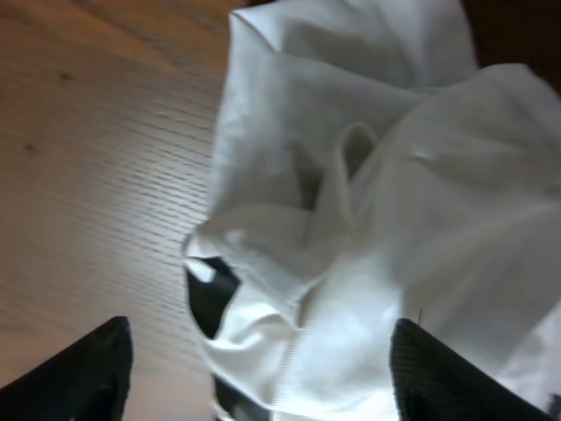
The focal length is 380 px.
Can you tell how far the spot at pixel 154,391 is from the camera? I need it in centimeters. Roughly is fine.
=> 25cm
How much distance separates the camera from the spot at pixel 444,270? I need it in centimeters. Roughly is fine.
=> 12cm
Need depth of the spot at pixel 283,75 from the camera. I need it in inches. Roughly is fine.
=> 6in
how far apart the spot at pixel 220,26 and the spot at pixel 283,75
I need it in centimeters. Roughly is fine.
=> 4cm
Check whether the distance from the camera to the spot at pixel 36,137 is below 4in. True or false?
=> false
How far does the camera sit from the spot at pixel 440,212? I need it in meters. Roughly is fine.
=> 0.13m
